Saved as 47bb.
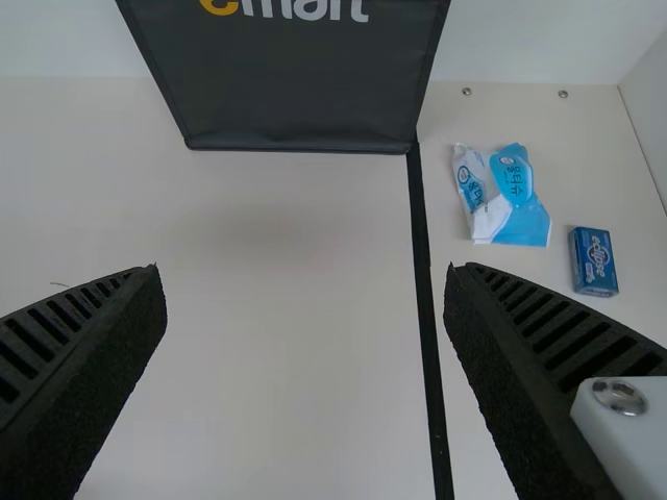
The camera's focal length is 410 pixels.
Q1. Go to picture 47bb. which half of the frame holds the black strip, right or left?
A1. right

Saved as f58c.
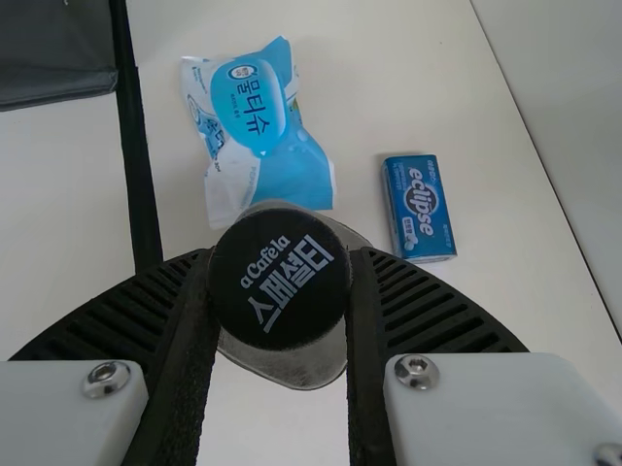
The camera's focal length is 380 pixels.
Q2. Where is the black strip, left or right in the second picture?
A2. left

